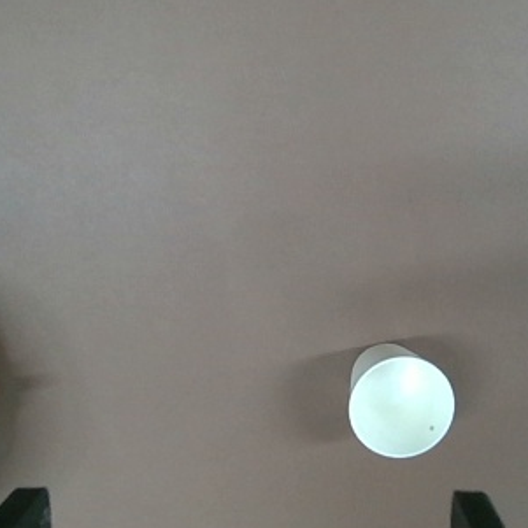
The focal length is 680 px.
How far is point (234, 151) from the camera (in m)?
0.552
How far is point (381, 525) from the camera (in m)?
0.601
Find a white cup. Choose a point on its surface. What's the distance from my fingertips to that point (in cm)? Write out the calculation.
Where the fingertips would meet: at (250, 527), depth ≈ 16.4 cm
White cup: at (402, 399), depth ≈ 49.6 cm
Ahead = object depth - fingertip depth = 49.6 - 16.4 = 33.2 cm
Right of the fingertips ≈ 9.0 cm
Down from the fingertips ≈ 3.1 cm
Total distance = √(ahead² + right² + down²) = √(33.2² + 9.0² + 3.1²) = 34.5 cm
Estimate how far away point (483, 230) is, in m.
0.564
